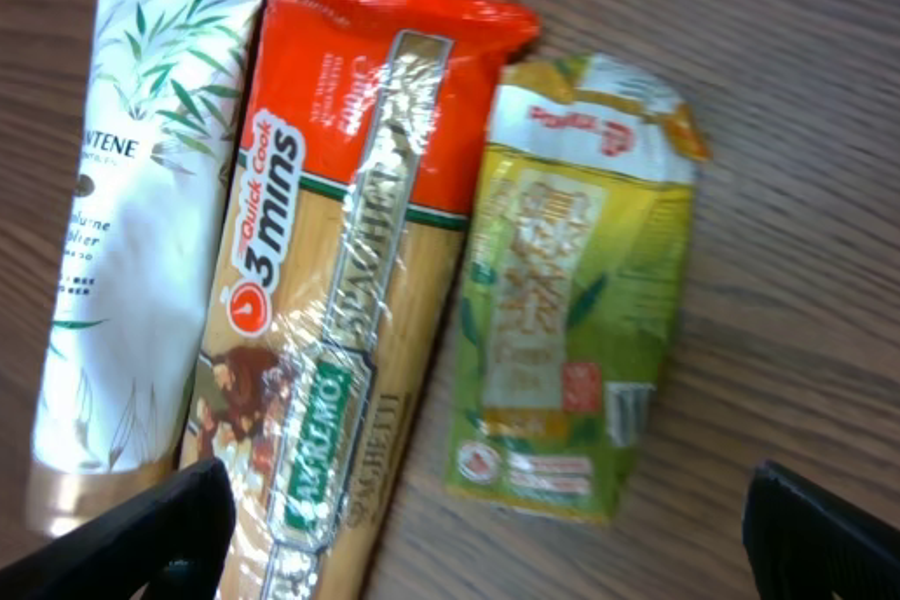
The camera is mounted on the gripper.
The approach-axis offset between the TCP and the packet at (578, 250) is 8 centimetres.
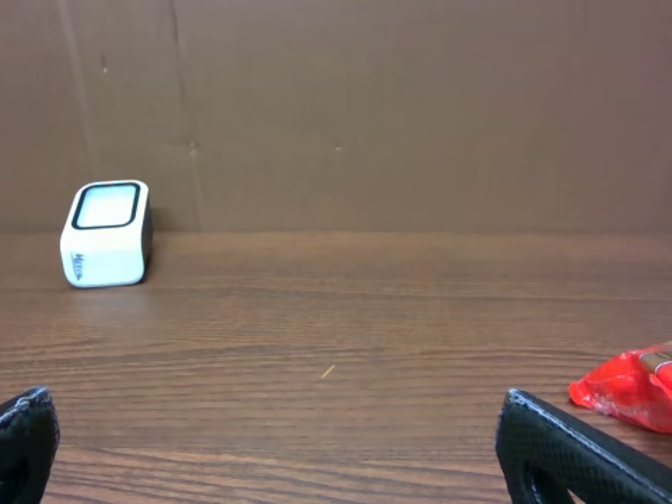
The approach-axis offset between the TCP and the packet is 15 centimetres.
